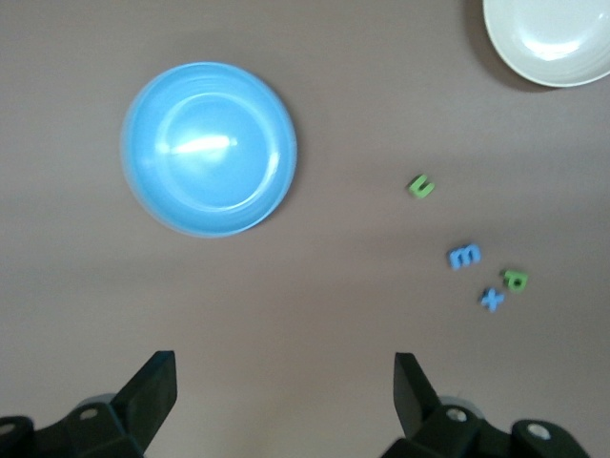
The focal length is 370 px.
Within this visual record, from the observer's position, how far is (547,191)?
473 millimetres

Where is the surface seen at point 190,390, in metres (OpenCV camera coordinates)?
(-0.169, 0.226, 0.526)

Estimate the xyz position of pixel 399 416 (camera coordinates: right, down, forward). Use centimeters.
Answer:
(3.5, 7.0, 14.0)

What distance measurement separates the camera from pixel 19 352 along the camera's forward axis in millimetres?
510

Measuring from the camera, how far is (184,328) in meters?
0.506

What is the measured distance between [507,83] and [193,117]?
38.0 cm

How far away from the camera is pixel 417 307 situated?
19.92 inches

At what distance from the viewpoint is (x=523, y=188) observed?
473mm

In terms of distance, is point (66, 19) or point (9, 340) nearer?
point (66, 19)

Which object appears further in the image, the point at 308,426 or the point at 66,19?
the point at 308,426

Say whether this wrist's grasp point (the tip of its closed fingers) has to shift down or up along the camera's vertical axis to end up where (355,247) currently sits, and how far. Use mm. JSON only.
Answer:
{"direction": "up", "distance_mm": 43}

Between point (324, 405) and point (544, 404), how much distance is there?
12.78 inches

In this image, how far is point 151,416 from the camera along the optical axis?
5.03 inches

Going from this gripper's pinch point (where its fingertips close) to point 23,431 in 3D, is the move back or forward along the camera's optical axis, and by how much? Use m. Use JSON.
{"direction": "back", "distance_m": 0.068}

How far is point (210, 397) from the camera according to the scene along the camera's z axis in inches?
20.83

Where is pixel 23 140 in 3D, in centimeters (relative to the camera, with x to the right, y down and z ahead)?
(-34.9, -11.3, 44.8)

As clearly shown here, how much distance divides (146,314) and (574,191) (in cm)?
58.8

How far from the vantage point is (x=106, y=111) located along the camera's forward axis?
0.442 m

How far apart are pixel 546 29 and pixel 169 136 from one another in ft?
1.494

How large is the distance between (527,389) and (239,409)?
0.421 m

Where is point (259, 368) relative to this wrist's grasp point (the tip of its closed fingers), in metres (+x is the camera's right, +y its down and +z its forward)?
(-0.058, 0.129, 0.356)

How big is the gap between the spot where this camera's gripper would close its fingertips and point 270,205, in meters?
0.302

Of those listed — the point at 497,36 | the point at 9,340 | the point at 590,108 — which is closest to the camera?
the point at 497,36

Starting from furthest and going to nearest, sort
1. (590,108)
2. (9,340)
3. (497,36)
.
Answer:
(9,340) → (590,108) → (497,36)

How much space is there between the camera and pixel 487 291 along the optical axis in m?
0.500

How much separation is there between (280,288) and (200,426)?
0.813 ft

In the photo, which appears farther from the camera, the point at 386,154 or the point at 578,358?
the point at 578,358
